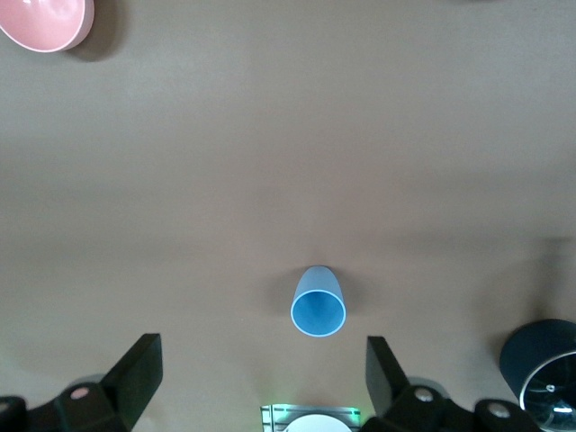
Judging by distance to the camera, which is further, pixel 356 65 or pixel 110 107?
pixel 110 107

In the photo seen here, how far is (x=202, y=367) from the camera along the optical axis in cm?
67.3

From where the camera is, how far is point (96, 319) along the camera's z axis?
2.165 feet

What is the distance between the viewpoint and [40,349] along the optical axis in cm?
69.5

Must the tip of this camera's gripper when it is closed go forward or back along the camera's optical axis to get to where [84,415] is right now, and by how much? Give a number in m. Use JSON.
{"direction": "back", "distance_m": 0.068}

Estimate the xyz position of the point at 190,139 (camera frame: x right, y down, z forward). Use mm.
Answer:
(-154, -120, 537)

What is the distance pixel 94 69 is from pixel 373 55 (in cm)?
41.1

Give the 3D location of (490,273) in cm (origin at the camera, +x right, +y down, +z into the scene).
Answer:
(32.3, 9.0, 55.9)

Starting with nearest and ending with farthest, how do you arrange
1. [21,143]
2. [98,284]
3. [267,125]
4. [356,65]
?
1. [356,65]
2. [267,125]
3. [21,143]
4. [98,284]

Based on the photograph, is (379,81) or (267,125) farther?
(267,125)

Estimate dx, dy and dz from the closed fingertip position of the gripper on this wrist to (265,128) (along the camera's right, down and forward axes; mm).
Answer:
(-27, -193, 357)

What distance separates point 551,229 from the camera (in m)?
0.53

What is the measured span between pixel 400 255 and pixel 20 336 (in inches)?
29.54

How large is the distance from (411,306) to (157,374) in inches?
20.58

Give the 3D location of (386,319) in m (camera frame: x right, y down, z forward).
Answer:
(0.167, 0.176, 0.603)

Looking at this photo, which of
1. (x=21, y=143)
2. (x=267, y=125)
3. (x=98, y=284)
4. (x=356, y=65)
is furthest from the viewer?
(x=98, y=284)

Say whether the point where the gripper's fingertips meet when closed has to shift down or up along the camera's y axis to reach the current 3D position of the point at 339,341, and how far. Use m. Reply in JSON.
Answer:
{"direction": "down", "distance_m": 0.164}

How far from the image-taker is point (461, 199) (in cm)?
52.7

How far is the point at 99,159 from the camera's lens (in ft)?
1.84

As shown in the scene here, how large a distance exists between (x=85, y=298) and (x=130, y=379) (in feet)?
2.06

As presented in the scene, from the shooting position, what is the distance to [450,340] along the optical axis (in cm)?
60.4

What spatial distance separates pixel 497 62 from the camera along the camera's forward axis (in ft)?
1.53

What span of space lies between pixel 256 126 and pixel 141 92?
182mm

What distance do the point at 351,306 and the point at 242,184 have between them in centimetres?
27.8

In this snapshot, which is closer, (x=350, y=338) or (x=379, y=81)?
(x=379, y=81)

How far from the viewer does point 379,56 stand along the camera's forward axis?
1.566 ft

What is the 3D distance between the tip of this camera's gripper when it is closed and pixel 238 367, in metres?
0.56
